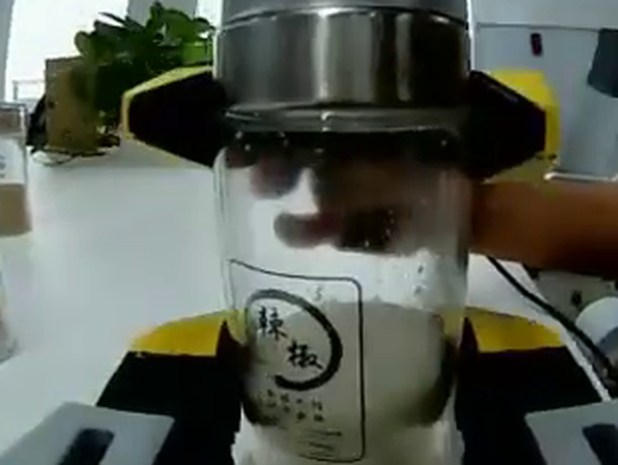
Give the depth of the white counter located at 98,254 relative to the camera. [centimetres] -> Maybe 33.1 centimetres.
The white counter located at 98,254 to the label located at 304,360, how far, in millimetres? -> Close to 305 millimetres.
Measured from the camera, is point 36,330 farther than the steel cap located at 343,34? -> yes
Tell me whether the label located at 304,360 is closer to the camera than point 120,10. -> yes
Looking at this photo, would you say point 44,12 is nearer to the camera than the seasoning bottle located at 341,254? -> no
